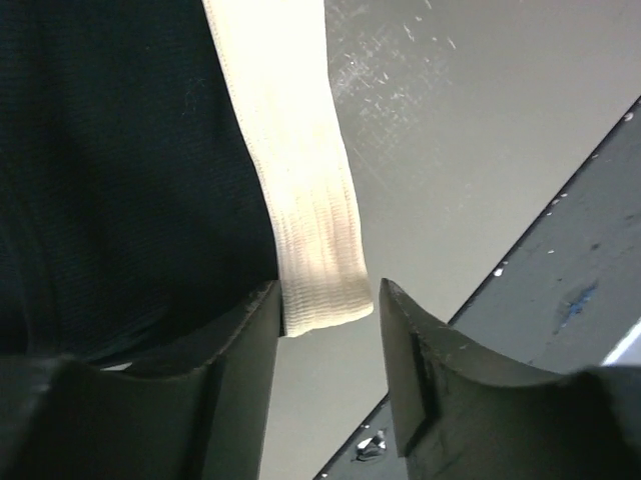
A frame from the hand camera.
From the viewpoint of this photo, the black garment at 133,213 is 14 centimetres away.
